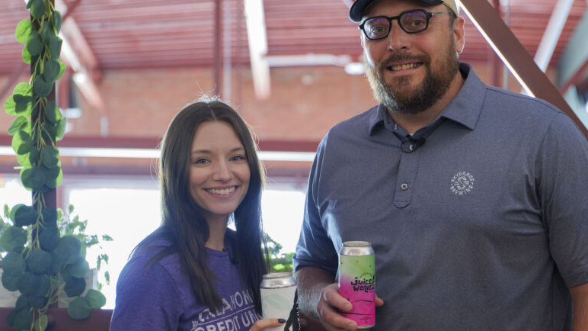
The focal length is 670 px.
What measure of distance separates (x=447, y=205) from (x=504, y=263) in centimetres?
17

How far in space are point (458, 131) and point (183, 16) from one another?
9814 mm

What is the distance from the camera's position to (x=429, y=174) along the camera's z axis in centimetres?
147

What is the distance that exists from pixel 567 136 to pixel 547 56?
28.7 feet

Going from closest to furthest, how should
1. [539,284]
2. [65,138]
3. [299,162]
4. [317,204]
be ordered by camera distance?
[539,284] < [317,204] < [65,138] < [299,162]

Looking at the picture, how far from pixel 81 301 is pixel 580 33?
10.6 meters

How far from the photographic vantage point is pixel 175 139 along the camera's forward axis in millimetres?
1611

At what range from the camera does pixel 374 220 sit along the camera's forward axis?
1.52 metres

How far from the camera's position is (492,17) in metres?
1.97

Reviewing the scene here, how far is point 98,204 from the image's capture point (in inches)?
479

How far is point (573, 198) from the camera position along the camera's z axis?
4.38ft

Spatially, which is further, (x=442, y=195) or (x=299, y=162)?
(x=299, y=162)

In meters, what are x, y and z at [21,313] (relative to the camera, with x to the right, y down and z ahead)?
(-0.79, 0.43, 2.00)

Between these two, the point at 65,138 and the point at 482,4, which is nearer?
the point at 482,4

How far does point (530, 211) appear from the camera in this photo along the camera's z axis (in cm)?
139

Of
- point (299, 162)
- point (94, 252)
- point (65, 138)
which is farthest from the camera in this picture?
point (299, 162)

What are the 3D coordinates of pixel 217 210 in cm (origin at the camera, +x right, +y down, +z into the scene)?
(-18, 11, 159)

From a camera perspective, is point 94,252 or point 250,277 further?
point 94,252

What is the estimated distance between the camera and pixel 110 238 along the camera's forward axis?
6.85 ft

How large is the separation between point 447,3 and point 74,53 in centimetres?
1060

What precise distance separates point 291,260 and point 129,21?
9.46 meters

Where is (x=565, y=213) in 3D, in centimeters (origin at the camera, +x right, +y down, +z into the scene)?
(55, 10, 134)

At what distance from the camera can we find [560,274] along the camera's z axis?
55.9 inches
